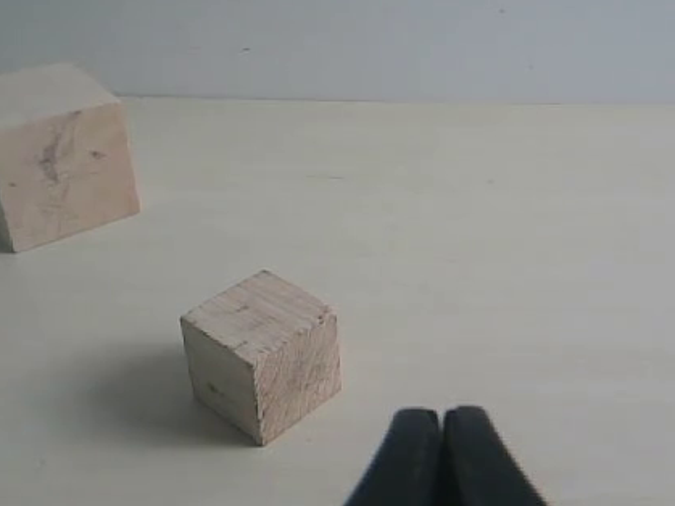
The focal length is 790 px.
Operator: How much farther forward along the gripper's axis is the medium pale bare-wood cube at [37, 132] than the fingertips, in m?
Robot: 0.347 metres
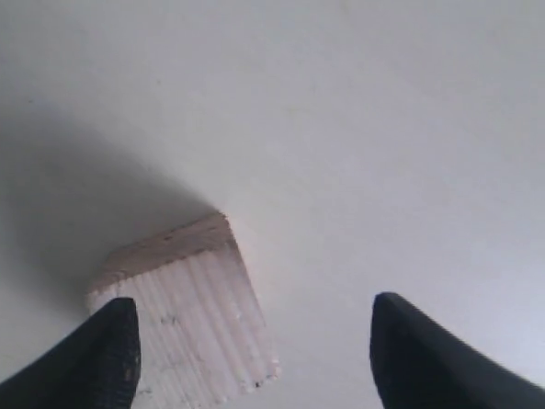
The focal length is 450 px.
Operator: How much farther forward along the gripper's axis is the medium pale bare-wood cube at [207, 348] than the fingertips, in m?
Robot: 0.022 metres
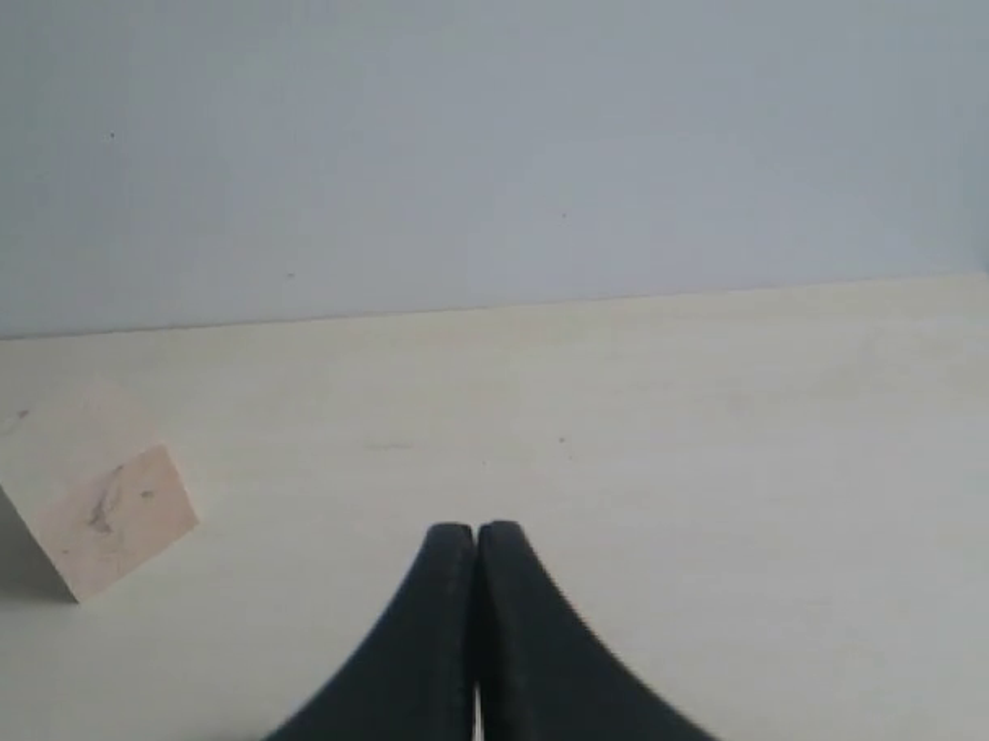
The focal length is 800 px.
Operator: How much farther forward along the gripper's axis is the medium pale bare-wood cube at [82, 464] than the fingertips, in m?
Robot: 0.299 metres
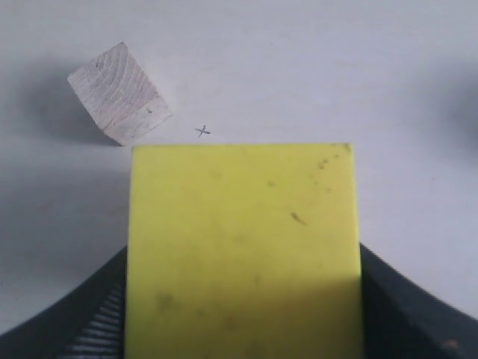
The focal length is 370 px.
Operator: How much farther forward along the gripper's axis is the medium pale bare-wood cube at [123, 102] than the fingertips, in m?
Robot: 0.105 metres
